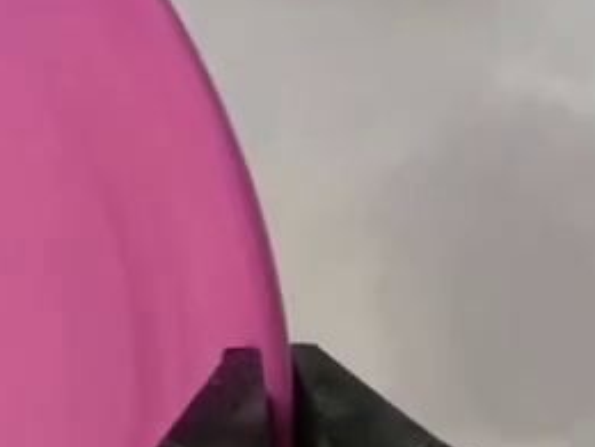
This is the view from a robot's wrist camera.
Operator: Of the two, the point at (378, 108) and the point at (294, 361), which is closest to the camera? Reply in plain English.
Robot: That's the point at (294, 361).
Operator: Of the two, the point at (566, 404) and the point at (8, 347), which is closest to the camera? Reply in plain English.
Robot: That's the point at (8, 347).
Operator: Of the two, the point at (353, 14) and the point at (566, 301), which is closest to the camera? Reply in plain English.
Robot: That's the point at (566, 301).
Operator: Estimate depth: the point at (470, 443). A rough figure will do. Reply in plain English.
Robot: Its depth is about 0.26 m.
